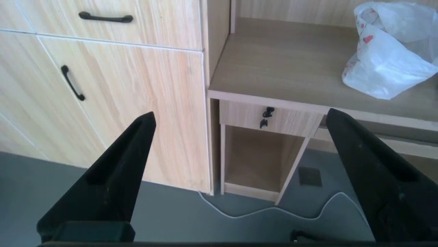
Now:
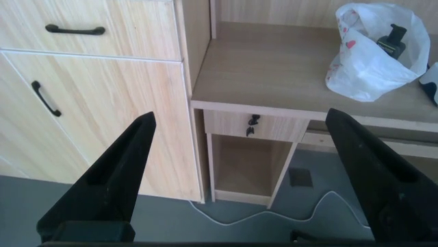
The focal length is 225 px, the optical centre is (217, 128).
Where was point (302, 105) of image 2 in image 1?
[317, 99]
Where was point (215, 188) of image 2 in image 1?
[225, 181]
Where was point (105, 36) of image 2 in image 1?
[132, 24]
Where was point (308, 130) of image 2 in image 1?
[321, 126]
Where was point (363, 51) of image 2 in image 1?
[380, 45]
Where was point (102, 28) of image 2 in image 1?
[131, 16]
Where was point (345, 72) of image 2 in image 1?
[362, 67]
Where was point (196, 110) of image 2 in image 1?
[212, 99]
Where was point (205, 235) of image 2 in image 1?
[213, 226]
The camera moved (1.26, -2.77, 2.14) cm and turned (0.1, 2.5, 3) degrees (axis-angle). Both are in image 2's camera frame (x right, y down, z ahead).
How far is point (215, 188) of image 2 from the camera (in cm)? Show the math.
In image 1: (225, 181)
Lens distortion: small
Without the rotation = (225, 181) rotated by (-0.1, -2.5, -3) degrees = (218, 181)
Shift in y = 181 − 188 = -7 px, too small to triangulate
Estimated depth ≈ 102.8 cm
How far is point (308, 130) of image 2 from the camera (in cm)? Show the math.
In image 1: (321, 126)
Lens distortion: small
Without the rotation = (321, 126) rotated by (-0.1, -2.5, -3) degrees = (309, 121)
Shift in y = 121 − 130 = -9 px, too small to triangulate
Estimated depth ≈ 64.4 cm
